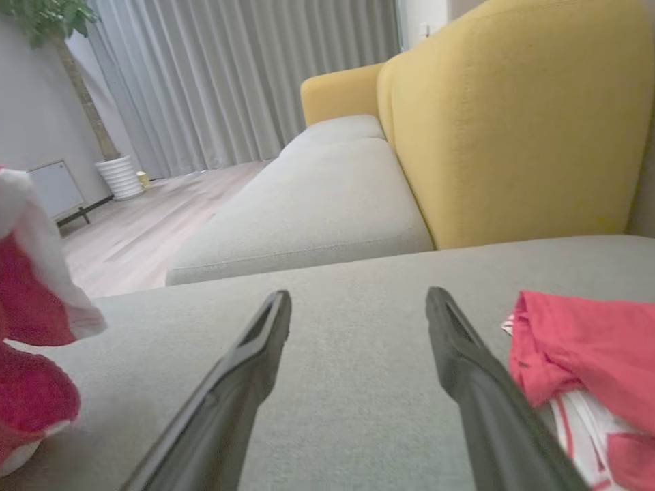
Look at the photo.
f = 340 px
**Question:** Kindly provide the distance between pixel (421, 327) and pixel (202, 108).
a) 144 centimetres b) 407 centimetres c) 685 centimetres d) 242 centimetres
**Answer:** b

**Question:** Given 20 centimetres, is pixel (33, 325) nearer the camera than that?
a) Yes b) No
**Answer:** b

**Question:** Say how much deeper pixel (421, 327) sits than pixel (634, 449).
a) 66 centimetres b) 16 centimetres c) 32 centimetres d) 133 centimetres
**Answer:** b

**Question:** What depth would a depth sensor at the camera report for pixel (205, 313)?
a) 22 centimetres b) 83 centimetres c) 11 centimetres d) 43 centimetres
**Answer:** d

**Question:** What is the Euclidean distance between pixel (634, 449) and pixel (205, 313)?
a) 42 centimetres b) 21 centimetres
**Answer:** a

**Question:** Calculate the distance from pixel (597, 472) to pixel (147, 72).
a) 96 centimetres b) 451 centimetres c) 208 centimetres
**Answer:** b

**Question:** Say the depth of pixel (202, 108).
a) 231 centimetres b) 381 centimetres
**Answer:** b

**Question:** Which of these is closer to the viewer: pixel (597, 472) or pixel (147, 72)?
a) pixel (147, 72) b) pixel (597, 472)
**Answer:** b

